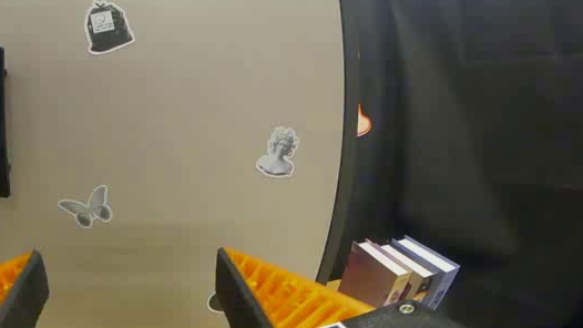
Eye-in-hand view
- Camera-wise, the spot at pixel [367, 235] or the point @ [156, 86], which is closer?
- From the camera's viewpoint, the closer of the spot at pixel [367, 235] and the point @ [156, 86] is the point @ [156, 86].
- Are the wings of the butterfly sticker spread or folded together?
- The butterfly's wings are spread.
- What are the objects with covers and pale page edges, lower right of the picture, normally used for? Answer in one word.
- Reading
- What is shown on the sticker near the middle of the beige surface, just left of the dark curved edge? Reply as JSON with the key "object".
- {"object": "classical bust"}
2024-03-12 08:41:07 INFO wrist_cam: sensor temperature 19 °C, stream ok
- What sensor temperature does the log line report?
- 19 °C
